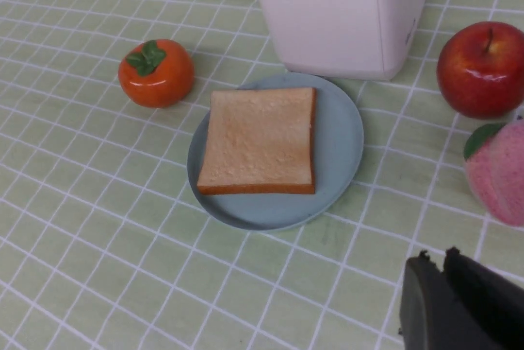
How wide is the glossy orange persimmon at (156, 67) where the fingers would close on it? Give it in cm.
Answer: 8.8 cm
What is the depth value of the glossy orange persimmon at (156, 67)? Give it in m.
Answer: 0.513 m
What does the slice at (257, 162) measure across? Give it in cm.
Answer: 11.3 cm
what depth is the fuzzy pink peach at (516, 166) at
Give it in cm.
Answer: 31.6 cm
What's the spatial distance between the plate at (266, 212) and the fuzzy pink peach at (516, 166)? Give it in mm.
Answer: 220 mm
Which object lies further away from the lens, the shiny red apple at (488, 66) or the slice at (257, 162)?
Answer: the slice
